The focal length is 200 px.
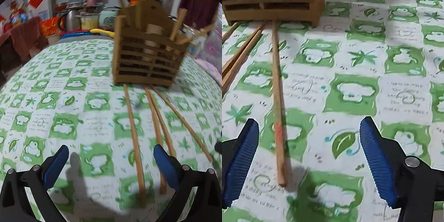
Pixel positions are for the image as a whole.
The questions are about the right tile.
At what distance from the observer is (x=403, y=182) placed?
2.79 inches

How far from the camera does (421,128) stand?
157 mm

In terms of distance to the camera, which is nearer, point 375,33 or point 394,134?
point 394,134

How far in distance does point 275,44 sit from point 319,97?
3.63 inches

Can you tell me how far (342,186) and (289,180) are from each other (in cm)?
3.7

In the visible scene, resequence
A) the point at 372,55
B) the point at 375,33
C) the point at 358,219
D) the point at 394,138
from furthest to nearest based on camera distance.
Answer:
1. the point at 375,33
2. the point at 372,55
3. the point at 394,138
4. the point at 358,219

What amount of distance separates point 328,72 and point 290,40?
0.071 m

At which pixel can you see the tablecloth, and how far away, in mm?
[441, 62], 192 mm

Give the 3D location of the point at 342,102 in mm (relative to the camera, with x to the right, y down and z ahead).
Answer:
(8, -7, 176)

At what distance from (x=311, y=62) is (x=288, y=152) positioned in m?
0.098

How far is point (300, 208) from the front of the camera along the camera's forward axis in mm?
129

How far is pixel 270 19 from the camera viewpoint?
0.242 metres

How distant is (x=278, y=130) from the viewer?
0.532 feet

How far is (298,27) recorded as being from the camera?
9.42 inches

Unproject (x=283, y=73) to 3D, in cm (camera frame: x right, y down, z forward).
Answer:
(-5.0, -3.7, 19.8)

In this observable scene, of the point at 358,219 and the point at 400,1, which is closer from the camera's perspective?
the point at 358,219

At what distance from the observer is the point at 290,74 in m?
0.197

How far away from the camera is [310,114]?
17.1cm
